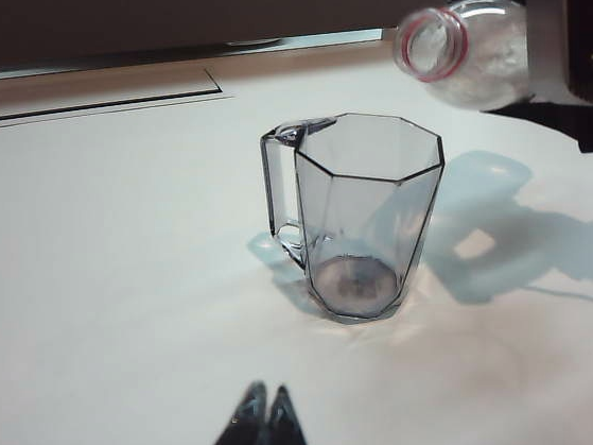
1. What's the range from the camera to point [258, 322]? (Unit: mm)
291
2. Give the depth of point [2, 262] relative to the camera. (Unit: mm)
337
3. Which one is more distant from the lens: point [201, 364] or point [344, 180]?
point [201, 364]
